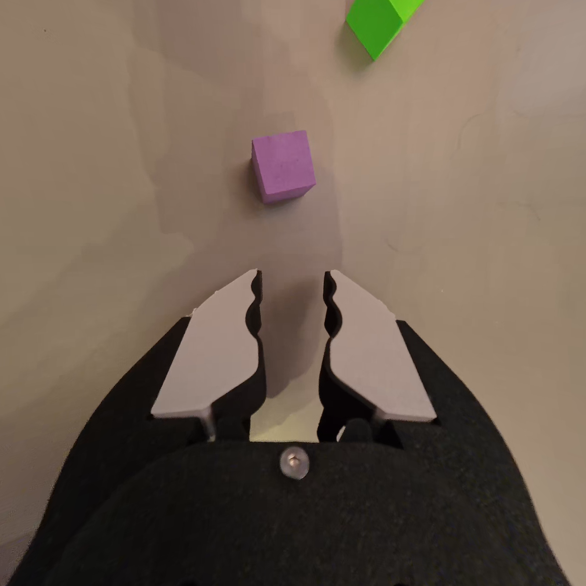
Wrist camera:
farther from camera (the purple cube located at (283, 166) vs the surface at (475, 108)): the surface at (475, 108)
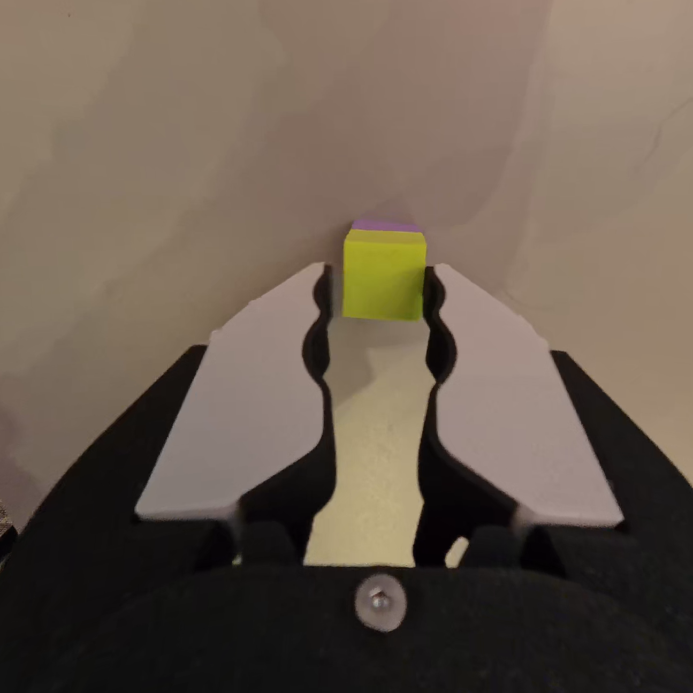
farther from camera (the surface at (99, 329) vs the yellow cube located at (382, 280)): the surface at (99, 329)
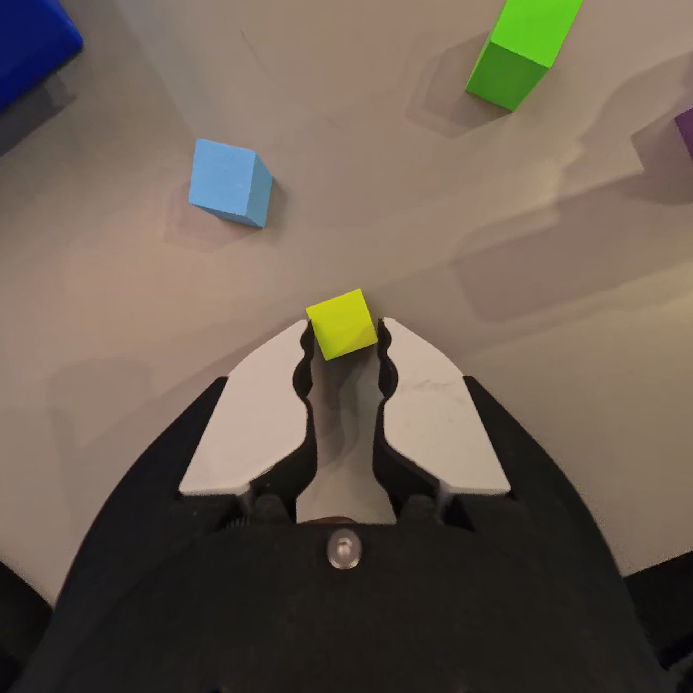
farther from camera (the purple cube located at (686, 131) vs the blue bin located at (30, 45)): the purple cube
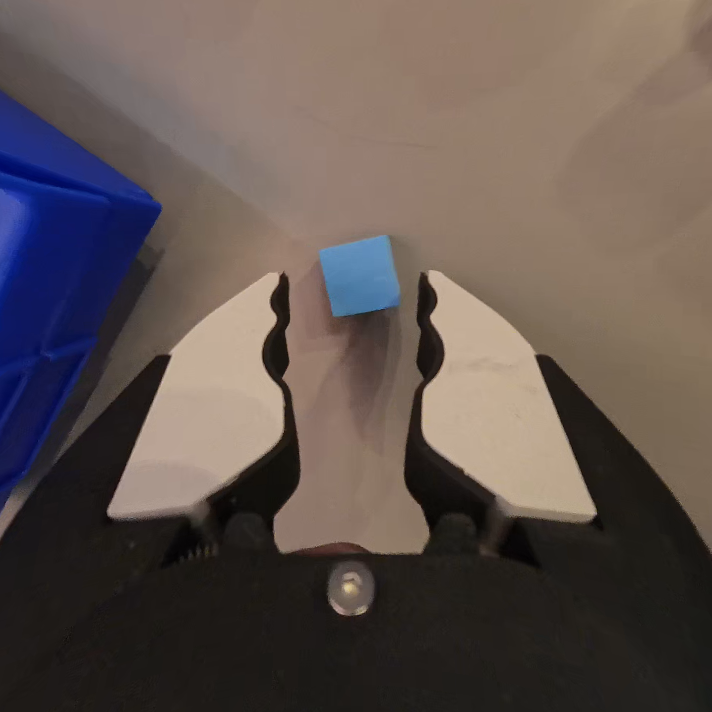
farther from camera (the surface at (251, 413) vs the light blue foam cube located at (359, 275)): the light blue foam cube located at (359, 275)
